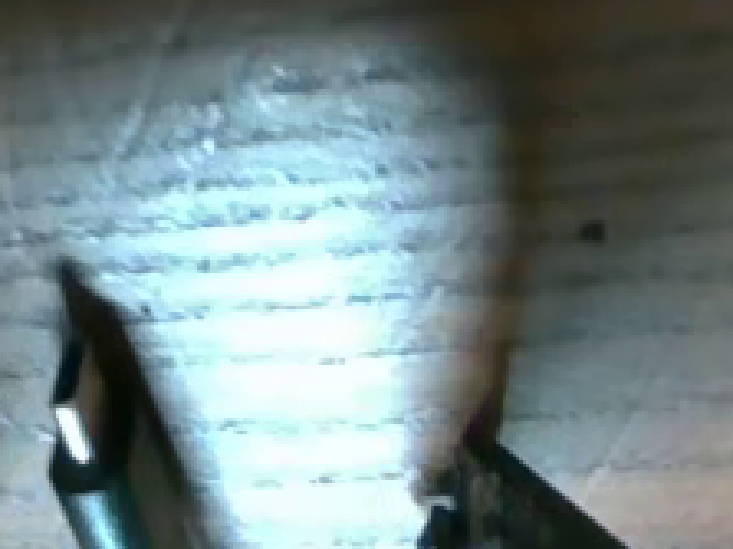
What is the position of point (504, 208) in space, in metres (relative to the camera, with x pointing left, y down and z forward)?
(-0.009, -0.005, 0.077)

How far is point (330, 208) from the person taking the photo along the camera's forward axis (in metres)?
0.076

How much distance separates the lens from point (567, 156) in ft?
0.244

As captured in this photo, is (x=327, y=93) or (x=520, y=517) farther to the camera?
(x=520, y=517)

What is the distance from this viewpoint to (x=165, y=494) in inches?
3.76

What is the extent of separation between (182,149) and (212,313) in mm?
16

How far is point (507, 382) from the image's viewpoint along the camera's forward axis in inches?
3.56

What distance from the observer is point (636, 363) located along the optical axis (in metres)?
0.089

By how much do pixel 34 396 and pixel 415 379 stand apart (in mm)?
31

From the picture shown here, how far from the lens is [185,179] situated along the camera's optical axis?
7.3 cm

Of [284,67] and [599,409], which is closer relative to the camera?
[284,67]

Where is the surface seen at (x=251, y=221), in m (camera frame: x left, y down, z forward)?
(0.008, -0.004, 0.076)

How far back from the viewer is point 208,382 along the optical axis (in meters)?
0.088

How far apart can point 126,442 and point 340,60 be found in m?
0.038

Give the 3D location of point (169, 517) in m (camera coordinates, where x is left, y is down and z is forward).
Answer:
(0.018, 0.022, 0.096)

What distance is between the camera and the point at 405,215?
0.077m

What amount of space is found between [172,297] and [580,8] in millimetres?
36

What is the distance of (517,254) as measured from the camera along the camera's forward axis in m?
0.080
